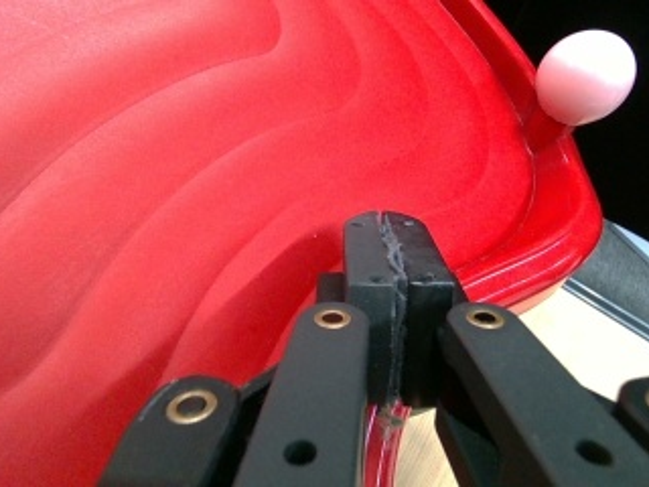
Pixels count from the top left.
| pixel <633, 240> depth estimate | 49.3 in. |
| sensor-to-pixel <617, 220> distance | 48.1 in. |
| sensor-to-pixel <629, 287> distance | 47.1 in. |
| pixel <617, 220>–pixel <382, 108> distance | 52.9 in. |
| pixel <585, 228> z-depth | 5.7 in. |
